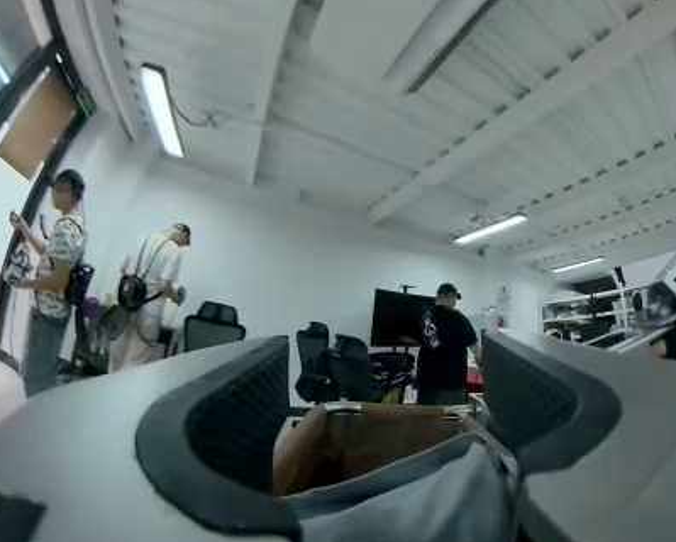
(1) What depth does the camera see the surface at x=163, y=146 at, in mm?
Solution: about 2736 mm
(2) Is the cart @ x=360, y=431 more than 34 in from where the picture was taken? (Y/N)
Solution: N
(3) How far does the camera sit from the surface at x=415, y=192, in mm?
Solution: about 2756 mm
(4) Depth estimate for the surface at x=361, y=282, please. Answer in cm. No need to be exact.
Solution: about 376 cm
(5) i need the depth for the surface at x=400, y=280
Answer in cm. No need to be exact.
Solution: about 398 cm
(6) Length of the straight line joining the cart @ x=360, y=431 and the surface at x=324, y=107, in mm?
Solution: about 2240 mm
